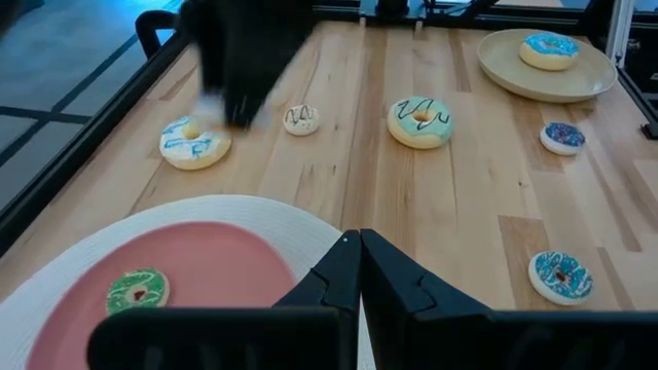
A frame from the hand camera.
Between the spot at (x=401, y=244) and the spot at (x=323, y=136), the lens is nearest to the spot at (x=401, y=244).
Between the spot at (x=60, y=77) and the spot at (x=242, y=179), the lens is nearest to the spot at (x=242, y=179).
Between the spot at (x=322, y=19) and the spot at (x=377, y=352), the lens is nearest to the spot at (x=377, y=352).
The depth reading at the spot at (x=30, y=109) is 208.9 centimeters.
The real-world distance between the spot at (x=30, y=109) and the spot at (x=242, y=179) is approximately 252.9 centimeters.
